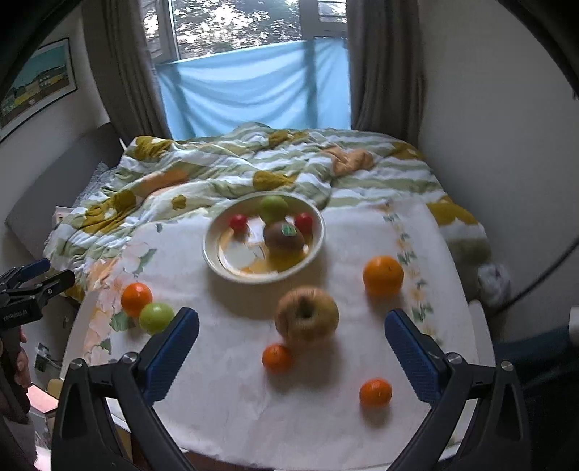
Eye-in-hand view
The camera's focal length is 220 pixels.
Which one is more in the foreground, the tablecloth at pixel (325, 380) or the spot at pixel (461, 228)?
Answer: the tablecloth at pixel (325, 380)
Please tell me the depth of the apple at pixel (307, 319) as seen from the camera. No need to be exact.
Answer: about 23cm
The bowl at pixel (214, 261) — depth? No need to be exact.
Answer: about 33cm
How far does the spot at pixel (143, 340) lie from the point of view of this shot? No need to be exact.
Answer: about 27cm
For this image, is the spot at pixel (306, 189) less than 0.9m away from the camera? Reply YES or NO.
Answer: YES
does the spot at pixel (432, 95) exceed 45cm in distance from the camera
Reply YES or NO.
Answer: YES
